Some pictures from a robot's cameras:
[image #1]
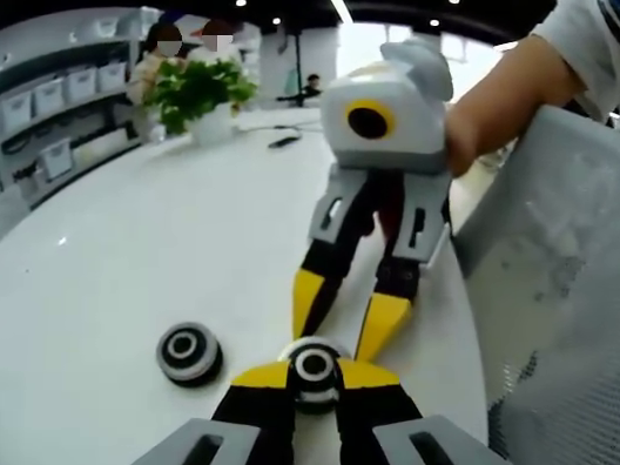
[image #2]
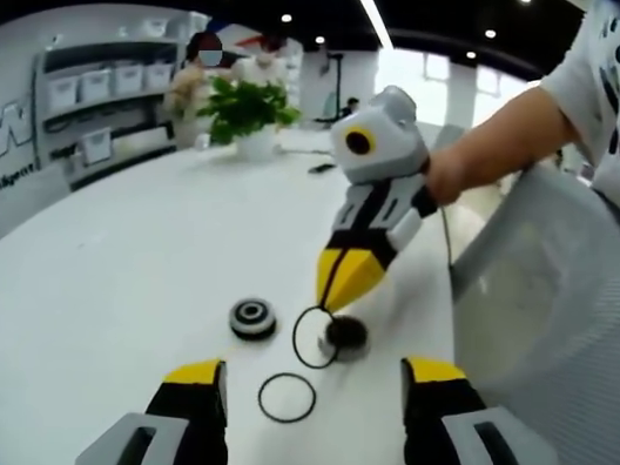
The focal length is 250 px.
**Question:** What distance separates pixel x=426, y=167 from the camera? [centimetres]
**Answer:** 20.9 centimeters

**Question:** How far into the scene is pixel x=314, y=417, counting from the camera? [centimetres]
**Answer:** 14.2 centimeters

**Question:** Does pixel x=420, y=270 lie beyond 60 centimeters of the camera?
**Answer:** no

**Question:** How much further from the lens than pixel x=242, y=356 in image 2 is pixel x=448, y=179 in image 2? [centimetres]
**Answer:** 3.5 centimeters

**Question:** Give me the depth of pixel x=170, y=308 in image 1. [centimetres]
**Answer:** 17.2 centimeters

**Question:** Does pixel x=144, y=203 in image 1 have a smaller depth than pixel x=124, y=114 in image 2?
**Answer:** yes

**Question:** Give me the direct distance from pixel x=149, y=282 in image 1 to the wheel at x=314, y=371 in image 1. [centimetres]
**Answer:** 17.3 centimeters

